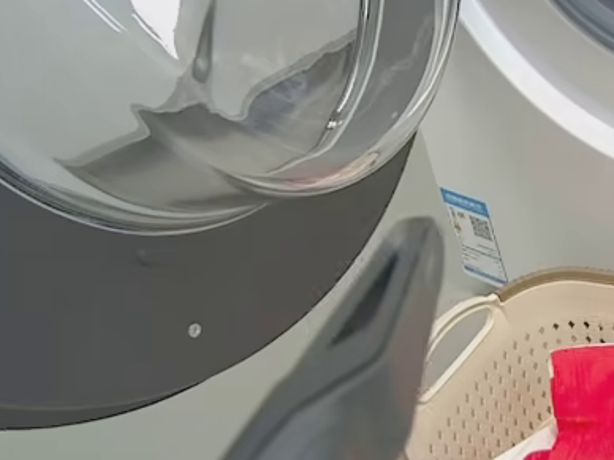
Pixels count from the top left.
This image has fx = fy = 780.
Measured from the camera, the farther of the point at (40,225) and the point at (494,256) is the point at (494,256).
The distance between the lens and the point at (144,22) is 344 millimeters.
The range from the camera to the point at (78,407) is 356 millimeters.
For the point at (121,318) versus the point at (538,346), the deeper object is the point at (538,346).
